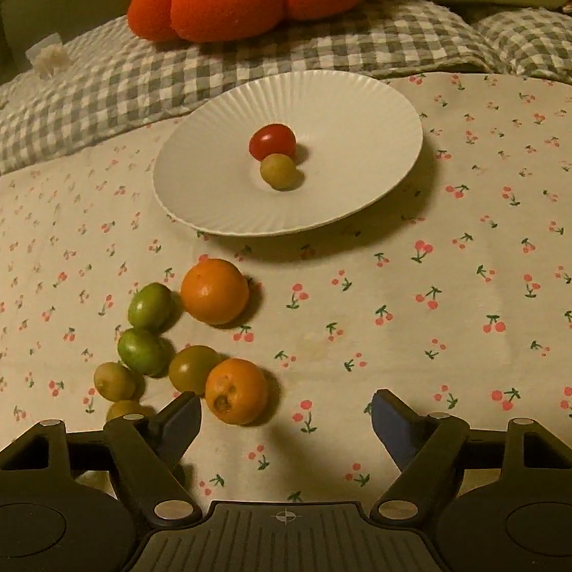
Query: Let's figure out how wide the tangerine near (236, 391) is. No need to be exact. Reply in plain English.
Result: Looks like 3 cm.
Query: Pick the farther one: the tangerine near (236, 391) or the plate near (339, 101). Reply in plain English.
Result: My answer is the plate.
